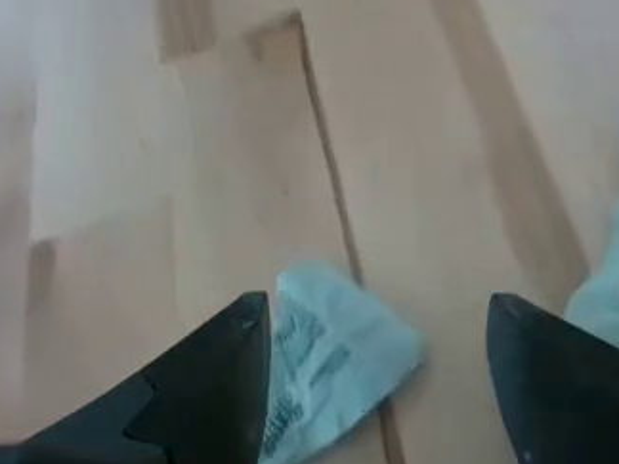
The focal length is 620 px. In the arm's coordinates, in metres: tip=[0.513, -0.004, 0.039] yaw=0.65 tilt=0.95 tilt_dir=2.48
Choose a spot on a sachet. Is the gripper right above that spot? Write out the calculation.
Sachet: at (358, 350)
Going straight down, the gripper lands at: (393, 336)
Gap right in the image: about -0.007 m
Gap up in the image: about -0.002 m
Image right, in the arm's axes = (cos(yaw), sin(yaw)) = (cos(0.65), sin(0.65)) = (0.796, 0.605)
Image up, in the arm's axes = (-sin(yaw), cos(yaw)) = (-0.605, 0.796)
Move = gap right * image right + gap up * image up = -0.007 * (0.796, 0.605) + (-0.002) * (-0.605, 0.796) = (-0.004, -0.006) m
New position = tip + move = (0.513, -0.004) + (-0.004, -0.006) = (0.509, -0.010) m
Distance to move = sqrt((-0.004)^2 + (-0.006)^2) = 0.007 m
Lined up (within 0.02 m)? 0.007 < 0.02, so yes
